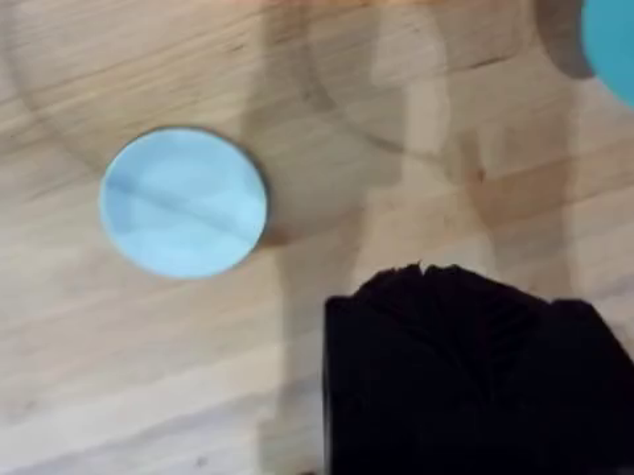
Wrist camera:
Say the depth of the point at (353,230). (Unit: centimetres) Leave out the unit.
38.3
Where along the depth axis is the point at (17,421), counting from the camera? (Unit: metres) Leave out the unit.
0.408
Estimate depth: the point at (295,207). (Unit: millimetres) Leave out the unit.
367
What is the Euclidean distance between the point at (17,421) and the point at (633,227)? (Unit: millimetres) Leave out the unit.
563
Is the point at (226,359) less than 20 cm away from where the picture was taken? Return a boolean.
false
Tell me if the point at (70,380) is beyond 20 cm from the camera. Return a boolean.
true
